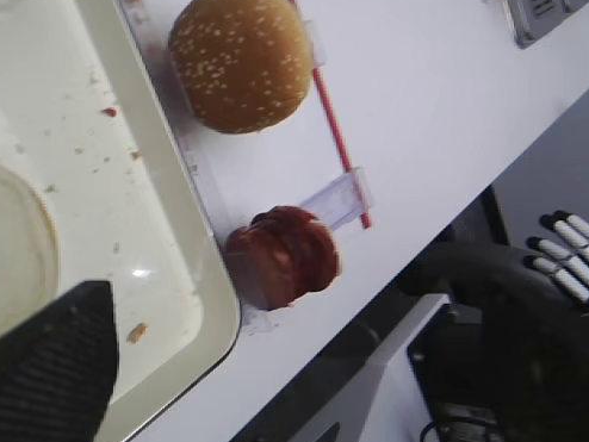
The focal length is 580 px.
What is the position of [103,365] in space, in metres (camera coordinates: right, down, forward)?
(-0.037, 0.028, 0.115)

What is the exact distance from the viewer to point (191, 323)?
362 mm

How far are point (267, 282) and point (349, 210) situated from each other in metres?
0.152

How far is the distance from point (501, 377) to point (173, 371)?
258 mm

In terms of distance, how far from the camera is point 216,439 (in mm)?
374

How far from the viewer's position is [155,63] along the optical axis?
35.5 centimetres

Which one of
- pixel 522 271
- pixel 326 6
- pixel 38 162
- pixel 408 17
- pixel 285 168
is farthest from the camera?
pixel 522 271

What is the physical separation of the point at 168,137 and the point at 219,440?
0.627 ft

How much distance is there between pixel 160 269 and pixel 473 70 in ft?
1.654

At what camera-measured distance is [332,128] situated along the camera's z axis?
48.3cm

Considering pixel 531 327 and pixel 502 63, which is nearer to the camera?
pixel 531 327

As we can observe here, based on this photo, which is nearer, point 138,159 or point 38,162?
point 38,162

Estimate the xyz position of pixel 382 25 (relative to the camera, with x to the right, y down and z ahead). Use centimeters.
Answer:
(8.4, -18.8, 55.3)

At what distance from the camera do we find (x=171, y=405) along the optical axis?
1.048 feet

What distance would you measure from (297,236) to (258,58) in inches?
4.38

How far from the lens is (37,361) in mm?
89

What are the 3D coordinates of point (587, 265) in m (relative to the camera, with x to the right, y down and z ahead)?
(0.335, 0.050, 0.677)

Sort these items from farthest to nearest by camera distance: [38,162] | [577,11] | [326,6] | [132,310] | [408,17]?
1. [577,11]
2. [408,17]
3. [326,6]
4. [132,310]
5. [38,162]

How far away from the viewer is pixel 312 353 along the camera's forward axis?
1.467ft

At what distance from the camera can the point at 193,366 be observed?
0.342m

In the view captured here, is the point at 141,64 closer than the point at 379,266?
Yes

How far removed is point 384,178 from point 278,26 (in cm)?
26.1

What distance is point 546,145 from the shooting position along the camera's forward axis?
6.209 feet
